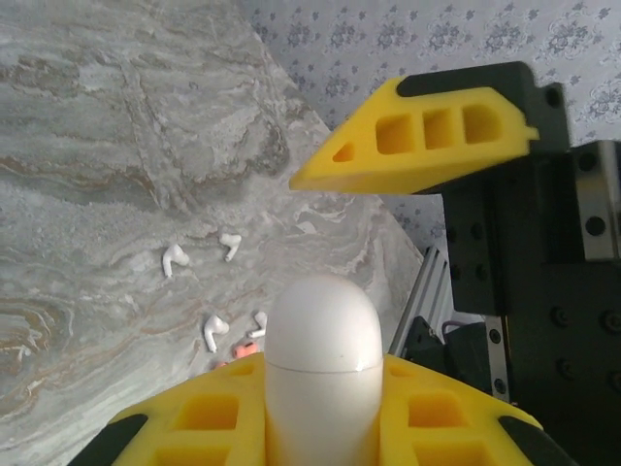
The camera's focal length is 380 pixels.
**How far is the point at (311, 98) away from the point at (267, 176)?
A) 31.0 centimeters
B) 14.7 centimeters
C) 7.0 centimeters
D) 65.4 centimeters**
A

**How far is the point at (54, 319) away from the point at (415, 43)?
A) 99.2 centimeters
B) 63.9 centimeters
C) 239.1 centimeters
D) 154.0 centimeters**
B

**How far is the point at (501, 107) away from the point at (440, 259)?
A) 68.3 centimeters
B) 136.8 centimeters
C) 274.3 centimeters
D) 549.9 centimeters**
A

